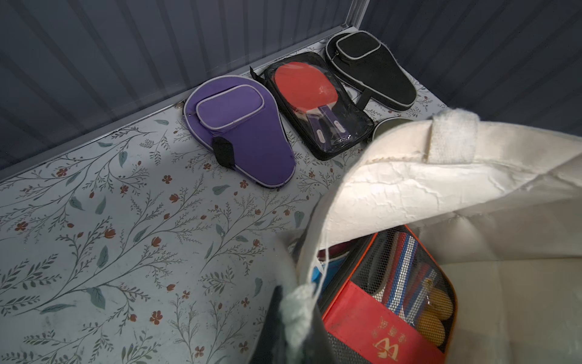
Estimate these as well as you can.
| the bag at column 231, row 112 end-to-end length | 0.280 m. |
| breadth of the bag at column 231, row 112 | 0.179 m. |
